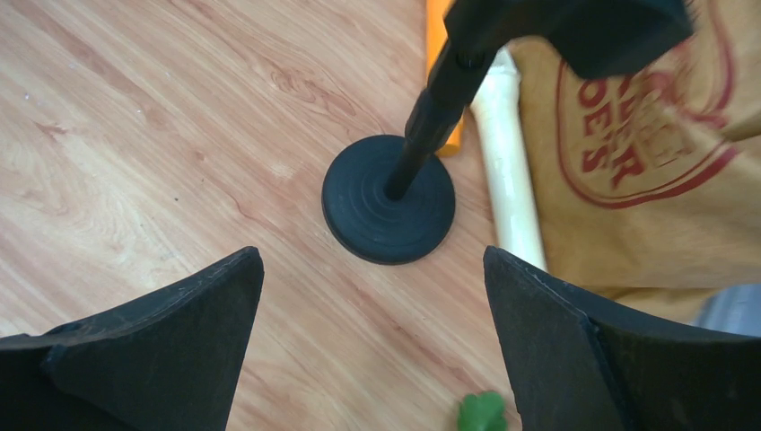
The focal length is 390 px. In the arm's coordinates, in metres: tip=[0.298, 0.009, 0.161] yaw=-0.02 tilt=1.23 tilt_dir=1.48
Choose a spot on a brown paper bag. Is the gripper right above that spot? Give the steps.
Brown paper bag: at (642, 141)
Where the gripper would land: (331, 305)
Error right in the picture ≈ 0.159 m
Error up in the picture ≈ 0.076 m
Picture right, in the arm's axes = (cos(yaw), sin(yaw)) = (cos(-0.02), sin(-0.02)) = (1.000, -0.020)
Picture up, in the arm's axes = (-sin(yaw), cos(yaw)) = (0.020, 1.000)
Move = error right × picture right + error up × picture up = 0.159 × (1.000, -0.020) + 0.076 × (0.020, 1.000) = (0.161, 0.073) m
Goal = tip + move = (0.298, 0.009) + (0.161, 0.073) = (0.459, 0.082) m
Distance to move = √(0.161² + 0.073²) = 0.177 m
Lined up (within 0.02 m)? 0.177 ≥ 0.02, so no
